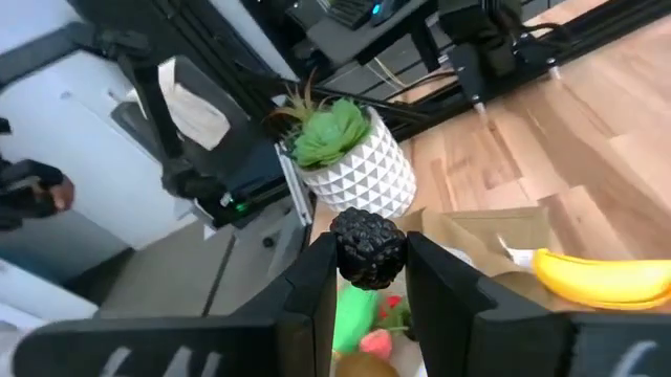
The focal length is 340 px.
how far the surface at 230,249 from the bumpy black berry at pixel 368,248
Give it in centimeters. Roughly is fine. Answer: 246 centimeters
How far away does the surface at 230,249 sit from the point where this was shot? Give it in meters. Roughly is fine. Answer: 2.39 meters
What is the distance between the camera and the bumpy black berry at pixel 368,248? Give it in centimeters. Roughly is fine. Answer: 10 centimeters
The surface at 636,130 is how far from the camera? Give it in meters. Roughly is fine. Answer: 0.35 meters
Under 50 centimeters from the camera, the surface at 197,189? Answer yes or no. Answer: no
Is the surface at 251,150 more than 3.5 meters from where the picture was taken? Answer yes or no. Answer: no
